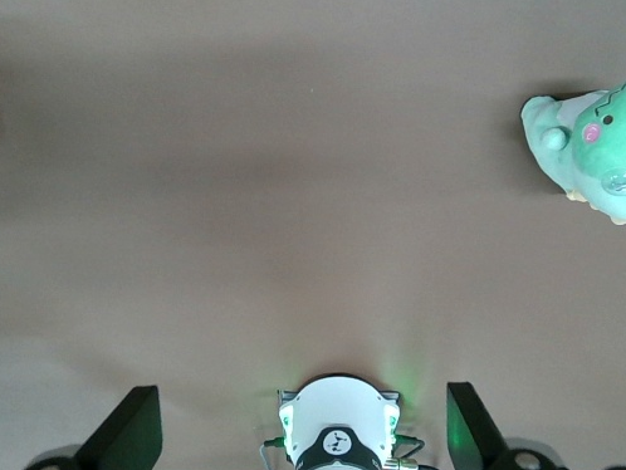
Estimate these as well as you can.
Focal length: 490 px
Input: whether pixel (34, 421) is farther from the viewer than pixel (606, 118)
(Y/N)
Output: Y
Input: Is the dinosaur at pixel (616, 148) farther from the camera than pixel (259, 392)? (Y/N)
Output: N
Input: Guess how far pixel (292, 171) is from the lens. In inches, please.
Output: About 23.4 inches
